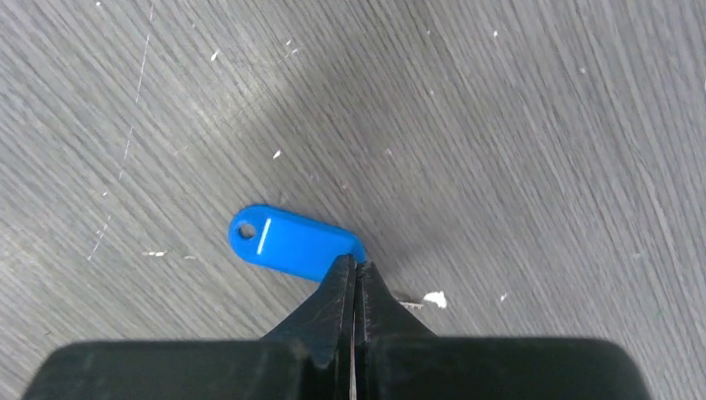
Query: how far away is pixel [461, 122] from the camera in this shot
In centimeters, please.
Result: Its depth is about 14 cm.
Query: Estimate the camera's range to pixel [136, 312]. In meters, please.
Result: I'd say 0.16 m.
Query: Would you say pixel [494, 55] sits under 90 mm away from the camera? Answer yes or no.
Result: no
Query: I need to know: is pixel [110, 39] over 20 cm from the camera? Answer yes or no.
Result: no
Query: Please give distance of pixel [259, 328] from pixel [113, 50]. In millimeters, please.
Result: About 106 mm, straight-line.
